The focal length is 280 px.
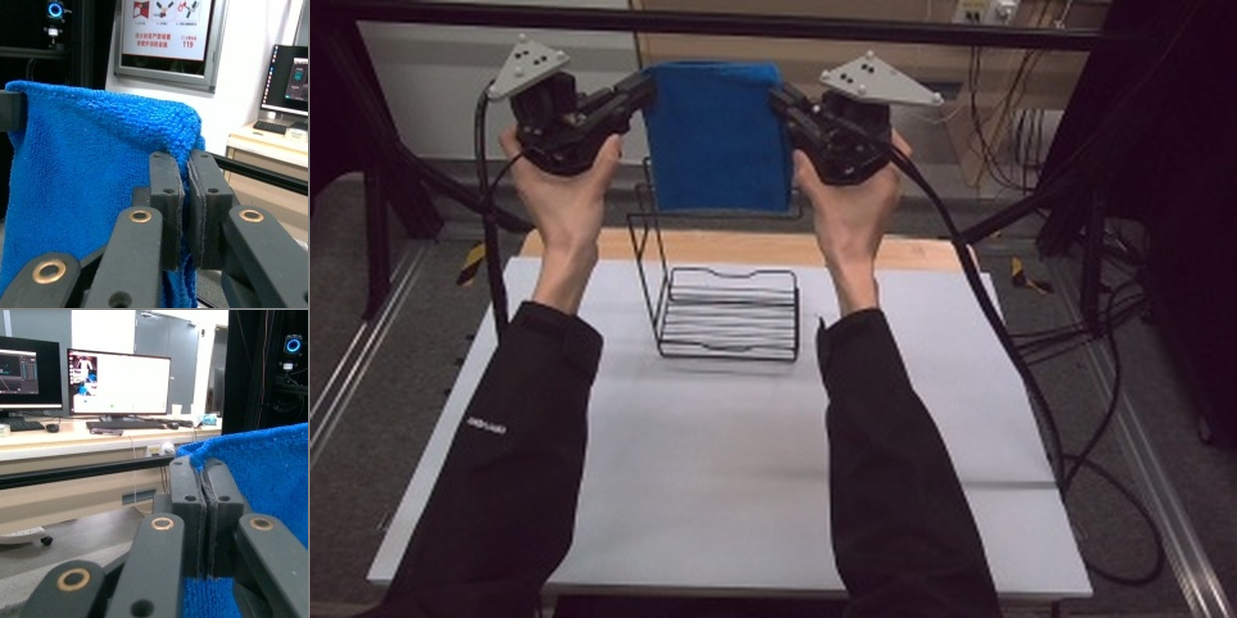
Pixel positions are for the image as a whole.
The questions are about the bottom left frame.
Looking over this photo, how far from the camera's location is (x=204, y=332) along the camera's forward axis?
454.3 centimetres

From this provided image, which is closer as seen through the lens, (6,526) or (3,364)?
(6,526)

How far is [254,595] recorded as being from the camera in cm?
7.0

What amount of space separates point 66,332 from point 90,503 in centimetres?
105.1

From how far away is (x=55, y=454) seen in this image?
1.223 metres

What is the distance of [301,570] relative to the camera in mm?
54

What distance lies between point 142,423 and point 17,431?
0.675m

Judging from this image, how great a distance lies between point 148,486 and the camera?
1593mm

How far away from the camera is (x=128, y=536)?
6.101 ft

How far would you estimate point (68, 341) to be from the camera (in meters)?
1.727

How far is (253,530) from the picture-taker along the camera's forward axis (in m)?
0.068

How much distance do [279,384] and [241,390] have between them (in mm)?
188

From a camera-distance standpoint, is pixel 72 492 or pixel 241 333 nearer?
pixel 241 333

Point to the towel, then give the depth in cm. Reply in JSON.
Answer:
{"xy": [291, 484], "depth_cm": 15.8}

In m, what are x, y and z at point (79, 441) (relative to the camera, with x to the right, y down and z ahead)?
(-0.343, -0.103, 1.299)

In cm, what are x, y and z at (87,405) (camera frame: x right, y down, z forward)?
(-37.9, -33.7, 162.6)

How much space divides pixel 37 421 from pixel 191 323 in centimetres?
370.4
